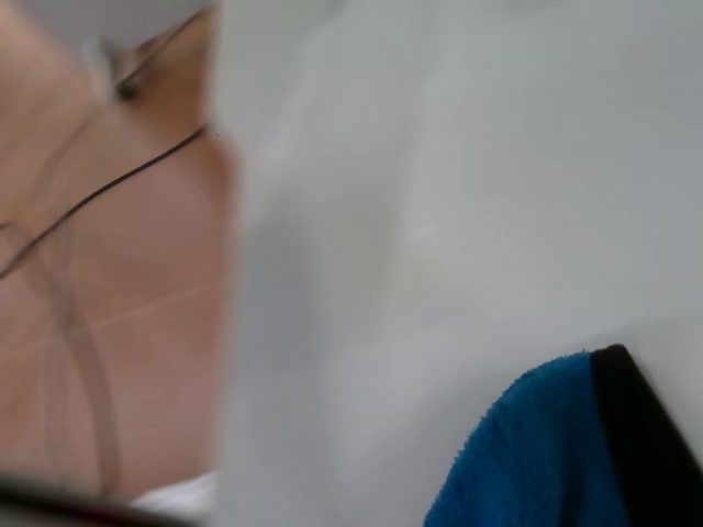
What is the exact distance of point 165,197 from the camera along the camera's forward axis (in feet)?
1.10

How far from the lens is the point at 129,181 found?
0.35 m

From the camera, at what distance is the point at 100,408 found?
0.979 ft

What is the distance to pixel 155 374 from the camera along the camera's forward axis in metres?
0.29

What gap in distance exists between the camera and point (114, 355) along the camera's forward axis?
0.31m

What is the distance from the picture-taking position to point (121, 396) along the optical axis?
29.5 centimetres

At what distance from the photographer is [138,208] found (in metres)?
0.34

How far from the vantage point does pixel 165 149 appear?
0.35 m

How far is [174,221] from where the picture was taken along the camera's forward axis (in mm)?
324
